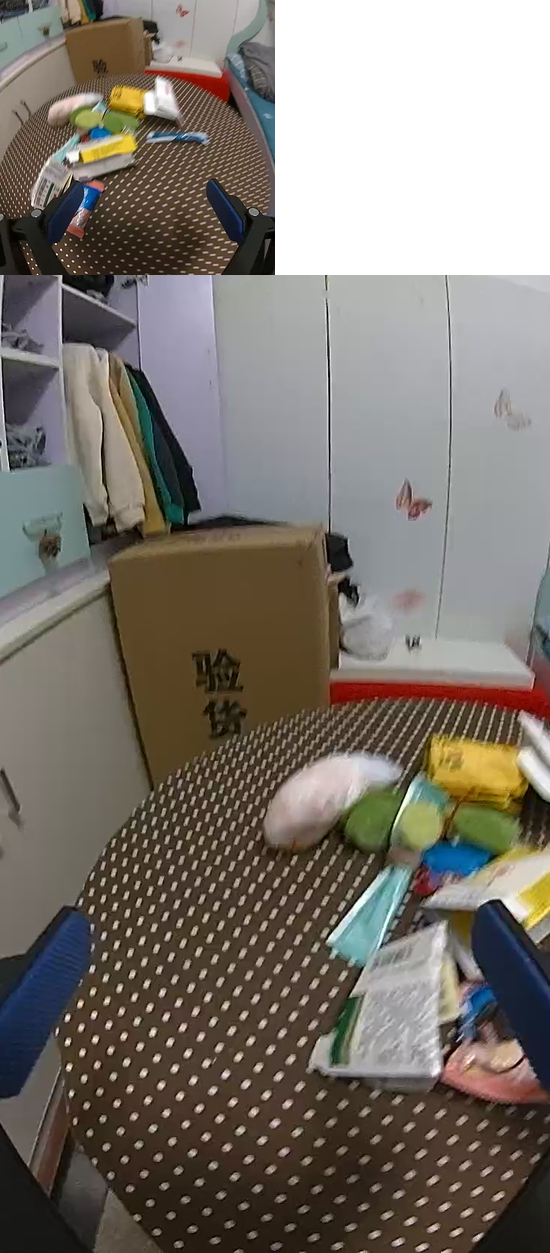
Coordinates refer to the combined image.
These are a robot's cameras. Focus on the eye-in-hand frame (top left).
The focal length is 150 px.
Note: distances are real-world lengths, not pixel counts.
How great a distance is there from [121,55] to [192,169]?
2.589 ft

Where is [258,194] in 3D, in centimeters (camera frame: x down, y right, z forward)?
(9.1, 18.9, 16.8)

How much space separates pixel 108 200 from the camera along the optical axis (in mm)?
194

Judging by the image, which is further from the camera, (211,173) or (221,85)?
(221,85)

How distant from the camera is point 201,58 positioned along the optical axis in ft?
4.18

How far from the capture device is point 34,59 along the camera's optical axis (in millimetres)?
584

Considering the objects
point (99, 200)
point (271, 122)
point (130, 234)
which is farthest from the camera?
point (271, 122)

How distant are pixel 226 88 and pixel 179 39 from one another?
2.115ft

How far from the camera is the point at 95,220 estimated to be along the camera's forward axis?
17.5 centimetres

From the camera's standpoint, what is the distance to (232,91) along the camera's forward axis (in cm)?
107.0

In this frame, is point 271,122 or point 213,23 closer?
point 271,122

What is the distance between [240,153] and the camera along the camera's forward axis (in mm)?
222

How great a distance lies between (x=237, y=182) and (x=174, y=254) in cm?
14.3

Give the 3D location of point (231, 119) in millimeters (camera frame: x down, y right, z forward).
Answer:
(-38, 199, 276)

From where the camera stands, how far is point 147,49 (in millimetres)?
1084

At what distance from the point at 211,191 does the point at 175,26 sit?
4.918ft

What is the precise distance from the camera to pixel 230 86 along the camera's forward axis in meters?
1.12
